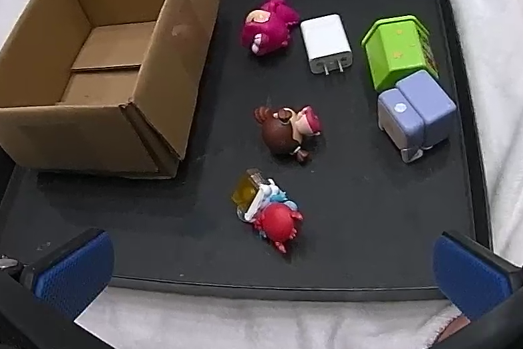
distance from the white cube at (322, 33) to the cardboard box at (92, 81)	223 mm
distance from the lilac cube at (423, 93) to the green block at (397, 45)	47 mm
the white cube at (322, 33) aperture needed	36 mm
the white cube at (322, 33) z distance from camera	429 mm
